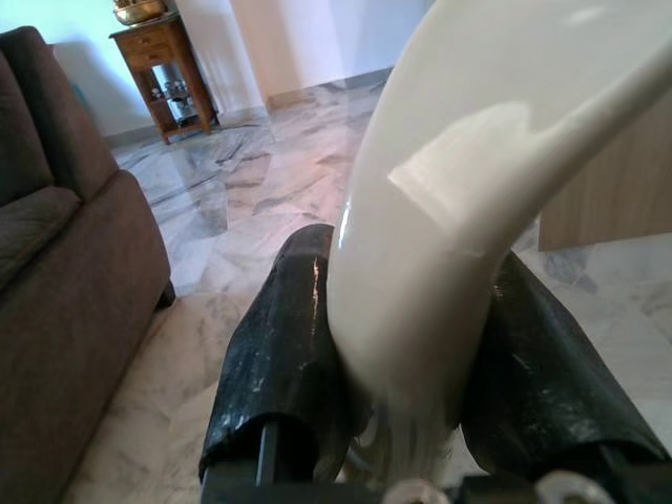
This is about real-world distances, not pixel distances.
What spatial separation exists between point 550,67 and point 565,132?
0.011 metres

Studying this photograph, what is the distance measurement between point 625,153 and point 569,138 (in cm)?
116.6

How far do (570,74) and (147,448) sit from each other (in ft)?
3.847

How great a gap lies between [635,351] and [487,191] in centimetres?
106.6

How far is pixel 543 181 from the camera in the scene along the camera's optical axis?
7.4cm

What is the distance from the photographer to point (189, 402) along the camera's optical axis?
1.085 metres

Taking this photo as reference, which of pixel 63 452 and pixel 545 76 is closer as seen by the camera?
pixel 545 76

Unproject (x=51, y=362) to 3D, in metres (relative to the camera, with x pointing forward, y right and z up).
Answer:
(0.880, -0.587, -0.239)

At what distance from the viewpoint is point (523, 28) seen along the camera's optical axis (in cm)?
6.9

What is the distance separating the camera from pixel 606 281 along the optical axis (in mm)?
1077

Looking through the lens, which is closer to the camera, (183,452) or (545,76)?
(545,76)

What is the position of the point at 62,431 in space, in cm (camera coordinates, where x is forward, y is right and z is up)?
(89.3, -57.3, -38.6)

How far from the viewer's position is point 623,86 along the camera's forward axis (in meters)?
0.064

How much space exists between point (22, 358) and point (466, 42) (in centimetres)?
102.5

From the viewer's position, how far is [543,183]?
2.92 inches

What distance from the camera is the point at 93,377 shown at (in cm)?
97.5

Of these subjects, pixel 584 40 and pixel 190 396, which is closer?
pixel 584 40

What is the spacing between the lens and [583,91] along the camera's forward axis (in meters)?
0.067

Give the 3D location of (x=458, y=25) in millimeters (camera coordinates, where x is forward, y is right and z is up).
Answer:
(78, 23, 41)

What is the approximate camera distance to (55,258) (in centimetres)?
91.1
